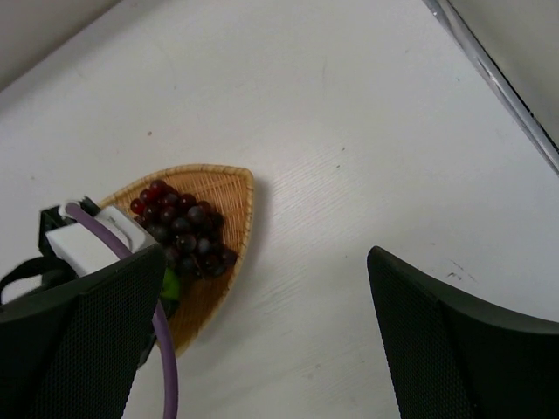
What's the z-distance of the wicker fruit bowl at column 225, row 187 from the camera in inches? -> 16.1
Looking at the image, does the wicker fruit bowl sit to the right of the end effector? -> no
